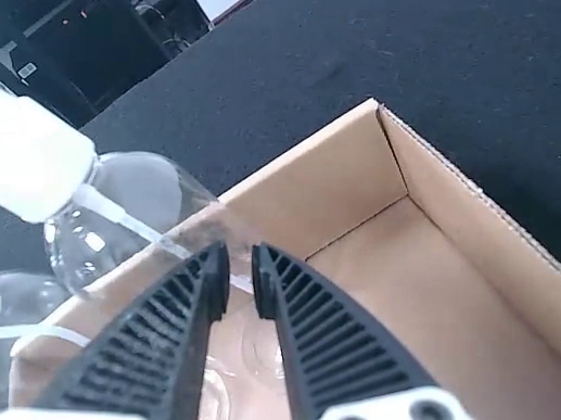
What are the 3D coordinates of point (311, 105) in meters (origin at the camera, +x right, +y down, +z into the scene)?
(0.015, -0.051, 0.239)

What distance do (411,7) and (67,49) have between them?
104.3 centimetres

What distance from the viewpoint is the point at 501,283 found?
0.485ft

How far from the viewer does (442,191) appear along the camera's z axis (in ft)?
0.488

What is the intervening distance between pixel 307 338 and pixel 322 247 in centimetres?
9.5

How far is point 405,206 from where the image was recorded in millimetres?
186

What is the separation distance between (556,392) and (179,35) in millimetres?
1370

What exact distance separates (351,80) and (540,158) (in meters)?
0.095

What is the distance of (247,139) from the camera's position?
9.68 inches

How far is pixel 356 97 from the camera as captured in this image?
22.9 cm

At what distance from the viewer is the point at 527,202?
0.168 meters

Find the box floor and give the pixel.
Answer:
(460, 300)

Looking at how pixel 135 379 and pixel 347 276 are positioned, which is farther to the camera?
pixel 347 276

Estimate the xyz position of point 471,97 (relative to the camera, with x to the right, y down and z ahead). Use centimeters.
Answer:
(7.8, -4.6, 20.1)

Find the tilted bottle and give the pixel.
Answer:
(144, 206)

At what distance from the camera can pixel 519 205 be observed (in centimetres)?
16.9

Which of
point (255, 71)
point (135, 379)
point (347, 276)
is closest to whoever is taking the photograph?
point (135, 379)

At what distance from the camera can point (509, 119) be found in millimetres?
188

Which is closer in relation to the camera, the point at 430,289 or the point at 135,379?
the point at 135,379
